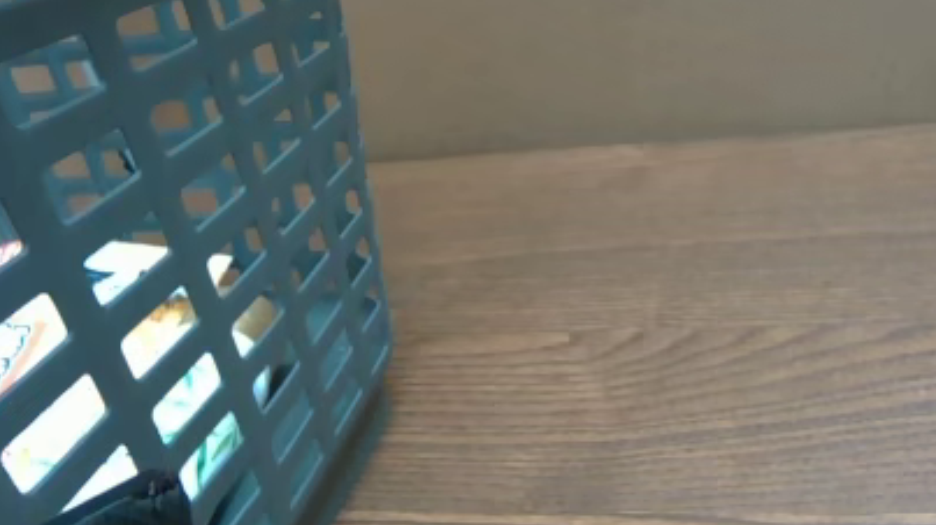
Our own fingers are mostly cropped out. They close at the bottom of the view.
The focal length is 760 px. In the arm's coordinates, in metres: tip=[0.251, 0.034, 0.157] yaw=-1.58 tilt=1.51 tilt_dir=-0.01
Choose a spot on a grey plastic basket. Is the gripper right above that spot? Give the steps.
Grey plastic basket: at (3, 36)
Going straight down, the gripper lands: below the image
Offset right in the image ≈ -0.109 m
Offset up in the image ≈ 0.086 m
Image right, in the arm's axes = (cos(yaw), sin(yaw)) = (cos(-1.58), sin(-1.58)) = (-0.009, -1.000)
Image up, in the arm's axes = (-sin(yaw), cos(yaw)) = (1.000, -0.009)
Move = offset right · image right + offset up · image up = -0.109 · (-0.009, -1.000) + 0.086 · (1.000, -0.009) = (0.087, 0.108) m
Goal = tip + move = (0.251, 0.034) + (0.087, 0.108) = (0.338, 0.142) m
Length of the move = √(0.087² + 0.108²) = 0.139 m
Lined up (within 0.02 m)? 0.139 ≥ 0.02, so no
